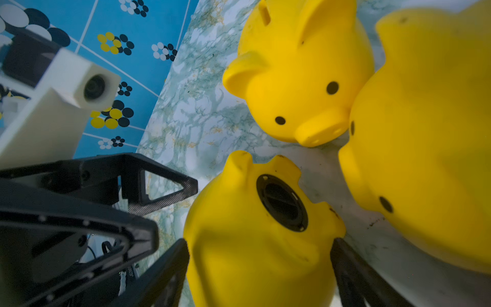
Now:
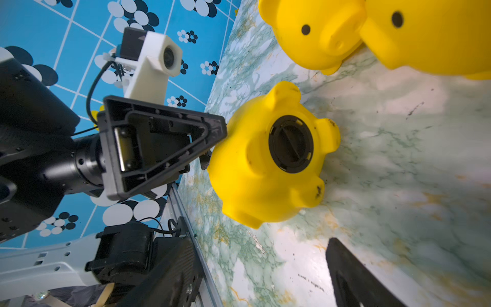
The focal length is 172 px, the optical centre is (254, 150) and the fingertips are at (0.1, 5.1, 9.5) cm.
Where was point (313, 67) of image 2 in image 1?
[283, 139]
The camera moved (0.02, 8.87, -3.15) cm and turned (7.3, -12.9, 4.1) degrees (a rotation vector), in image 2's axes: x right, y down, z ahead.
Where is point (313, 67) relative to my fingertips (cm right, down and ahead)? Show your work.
Match in image 1: (283, 139)
Lens distortion: small
Corrected for the turn = (283, 139) rotated by (-7.3, 12.9, -4.1) degrees = (325, 157)
Parallax in y = 157 - 67 = 90 px
Pixels from centre = 157 - 150 = 7 px
Depth = (focal length * move down - pixels from centre * move ahead) / parallax = (172 * 8.87 - 7 * (-3.15)) / 90 = (1525.64 - (-22.05)) / 90 = 1547.69 / 90 = 17.2 cm
Right of the camera: about 5.8 cm
Down from the camera: about -7.8 cm
Offset = (right, down, depth) - fingertips = (5.8, -7.8, 17.2) - (0.1, 5.1, 9.5) = (5.7, -12.9, 7.7) cm
If I closed now, would that point be between the fingertips? no
